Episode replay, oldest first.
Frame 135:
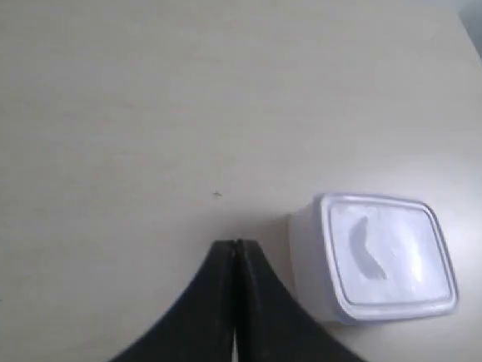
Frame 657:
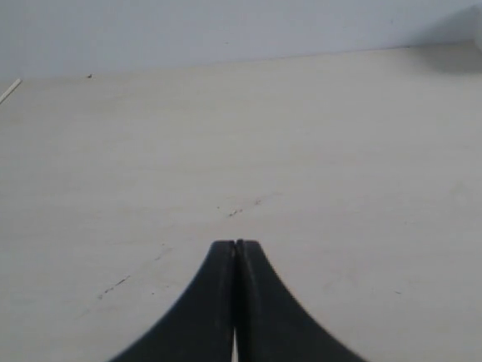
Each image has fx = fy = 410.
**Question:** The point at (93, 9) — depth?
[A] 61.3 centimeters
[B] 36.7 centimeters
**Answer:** [A]

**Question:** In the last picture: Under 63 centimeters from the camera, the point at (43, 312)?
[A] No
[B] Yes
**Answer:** [B]

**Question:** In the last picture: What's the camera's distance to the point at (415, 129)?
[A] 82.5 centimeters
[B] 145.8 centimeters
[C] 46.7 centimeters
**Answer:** [C]

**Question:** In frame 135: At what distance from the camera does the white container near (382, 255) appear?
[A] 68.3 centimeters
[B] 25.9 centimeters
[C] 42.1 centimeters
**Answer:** [C]

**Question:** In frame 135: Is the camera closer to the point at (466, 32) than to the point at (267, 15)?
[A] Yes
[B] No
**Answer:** [B]

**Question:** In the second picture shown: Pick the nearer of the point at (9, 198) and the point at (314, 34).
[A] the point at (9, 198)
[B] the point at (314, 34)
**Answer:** [A]

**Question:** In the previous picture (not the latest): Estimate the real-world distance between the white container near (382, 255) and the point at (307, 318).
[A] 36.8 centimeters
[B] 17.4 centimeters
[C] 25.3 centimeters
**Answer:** [A]

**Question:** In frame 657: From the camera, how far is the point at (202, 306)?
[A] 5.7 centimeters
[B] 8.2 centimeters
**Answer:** [B]

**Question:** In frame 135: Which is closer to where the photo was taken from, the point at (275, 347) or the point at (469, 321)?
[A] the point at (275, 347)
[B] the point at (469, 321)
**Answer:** [A]

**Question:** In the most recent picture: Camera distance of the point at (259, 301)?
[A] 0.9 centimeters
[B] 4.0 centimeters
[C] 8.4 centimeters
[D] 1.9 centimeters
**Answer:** [C]

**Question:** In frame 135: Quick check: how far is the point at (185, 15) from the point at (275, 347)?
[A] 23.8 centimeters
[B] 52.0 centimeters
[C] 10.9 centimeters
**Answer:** [B]

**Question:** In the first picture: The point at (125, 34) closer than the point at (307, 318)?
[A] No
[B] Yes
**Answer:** [A]

